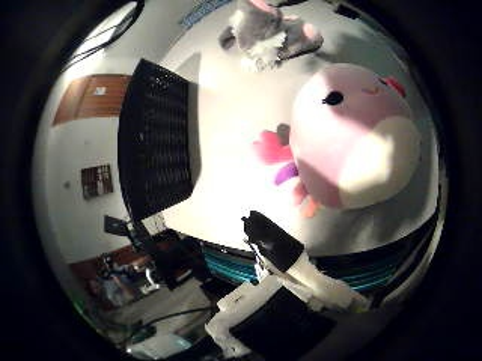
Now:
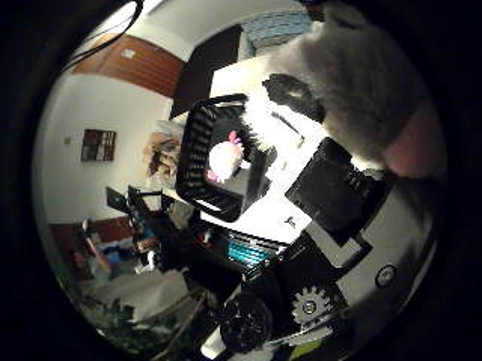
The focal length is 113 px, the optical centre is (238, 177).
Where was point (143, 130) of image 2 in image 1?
hidden
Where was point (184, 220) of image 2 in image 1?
hidden
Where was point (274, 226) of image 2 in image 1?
[226, 224]
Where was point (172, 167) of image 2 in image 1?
hidden
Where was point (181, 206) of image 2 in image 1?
hidden
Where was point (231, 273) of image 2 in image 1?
hidden
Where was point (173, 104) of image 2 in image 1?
hidden
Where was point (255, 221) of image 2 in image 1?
[203, 221]
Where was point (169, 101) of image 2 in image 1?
hidden
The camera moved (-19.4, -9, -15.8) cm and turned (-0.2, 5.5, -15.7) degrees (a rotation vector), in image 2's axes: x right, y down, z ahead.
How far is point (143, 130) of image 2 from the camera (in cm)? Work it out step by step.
Same point in image 1: hidden, so can't triangulate
Depth ≈ 174.3 cm
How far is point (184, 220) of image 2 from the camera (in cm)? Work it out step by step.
Same point in image 1: hidden, so can't triangulate
Depth ≈ 122.0 cm
